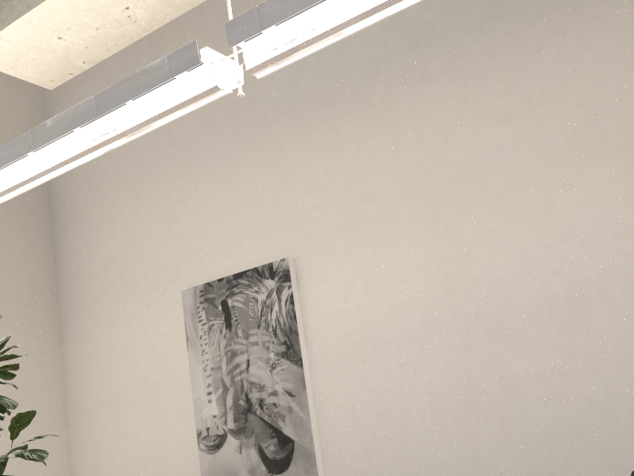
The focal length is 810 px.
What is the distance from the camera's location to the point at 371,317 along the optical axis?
380 cm

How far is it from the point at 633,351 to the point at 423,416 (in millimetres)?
920

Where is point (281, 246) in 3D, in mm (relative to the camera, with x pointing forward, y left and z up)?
(4148, 181, -43)

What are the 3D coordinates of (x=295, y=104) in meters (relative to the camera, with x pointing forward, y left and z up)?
(4.24, 0.11, 0.69)

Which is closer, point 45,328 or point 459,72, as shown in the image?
point 459,72

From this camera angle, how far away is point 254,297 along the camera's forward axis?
413 cm

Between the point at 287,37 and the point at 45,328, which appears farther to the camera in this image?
the point at 45,328

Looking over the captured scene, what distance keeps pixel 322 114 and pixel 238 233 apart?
30.1 inches

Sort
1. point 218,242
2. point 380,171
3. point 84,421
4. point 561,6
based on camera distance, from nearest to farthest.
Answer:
point 561,6 → point 380,171 → point 218,242 → point 84,421

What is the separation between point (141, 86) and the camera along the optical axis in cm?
244

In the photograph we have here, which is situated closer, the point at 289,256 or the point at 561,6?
the point at 561,6

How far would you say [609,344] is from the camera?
3.20 meters

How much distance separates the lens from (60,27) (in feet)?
10.5

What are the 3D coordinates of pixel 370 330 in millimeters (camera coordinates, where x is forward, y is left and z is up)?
(3787, -249, -432)

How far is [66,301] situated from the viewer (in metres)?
5.01

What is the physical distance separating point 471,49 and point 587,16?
1.65 ft

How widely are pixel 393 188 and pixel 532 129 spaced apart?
678mm

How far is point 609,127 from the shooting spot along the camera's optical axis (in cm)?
334

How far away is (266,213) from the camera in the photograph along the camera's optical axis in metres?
4.24

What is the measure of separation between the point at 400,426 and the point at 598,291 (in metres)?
1.03

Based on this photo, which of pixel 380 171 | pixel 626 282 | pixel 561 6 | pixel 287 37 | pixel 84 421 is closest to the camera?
pixel 287 37

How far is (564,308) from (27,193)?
3391mm

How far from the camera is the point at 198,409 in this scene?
13.9 feet
